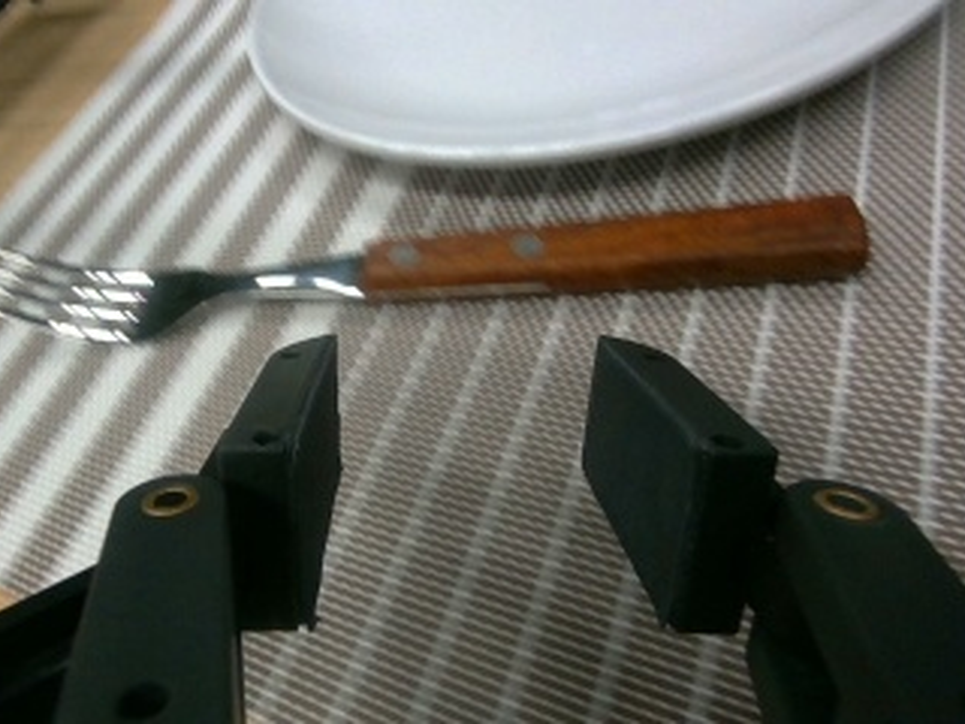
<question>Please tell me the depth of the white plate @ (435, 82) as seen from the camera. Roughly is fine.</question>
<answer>19 centimeters or so.</answer>
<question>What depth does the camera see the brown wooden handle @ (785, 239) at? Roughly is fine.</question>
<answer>Roughly 12 centimeters from the viewpoint.</answer>
